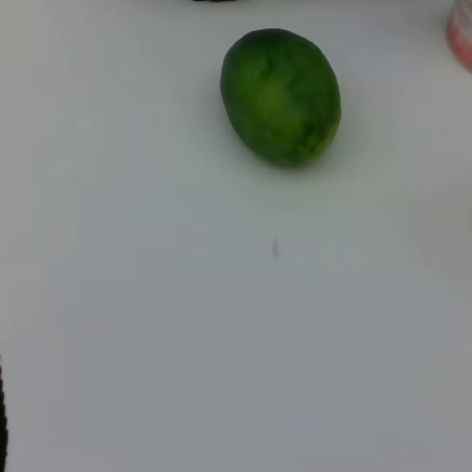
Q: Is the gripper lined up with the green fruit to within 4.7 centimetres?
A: no
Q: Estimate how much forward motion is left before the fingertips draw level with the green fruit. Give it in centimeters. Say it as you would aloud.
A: thirty centimetres
